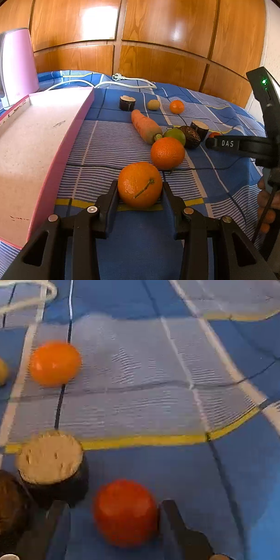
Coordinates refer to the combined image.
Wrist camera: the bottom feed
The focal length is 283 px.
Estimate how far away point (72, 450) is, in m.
0.137
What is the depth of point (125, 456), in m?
0.162
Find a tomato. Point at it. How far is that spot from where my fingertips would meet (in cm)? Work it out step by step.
Where the fingertips would meet: pixel (115, 509), depth ≈ 12.9 cm
Tomato: pixel (126, 513), depth ≈ 11.6 cm
Forward = object depth − fingertip depth = 11.6 − 12.9 = -1.3 cm
Right of the fingertips ≈ 0.5 cm
Down from the fingertips ≈ -0.2 cm
Straight-line distance = √(forward² + right² + down²) = √((-1.3)² + 0.5² + (-0.2)²) = 1.4 cm
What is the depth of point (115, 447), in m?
0.166
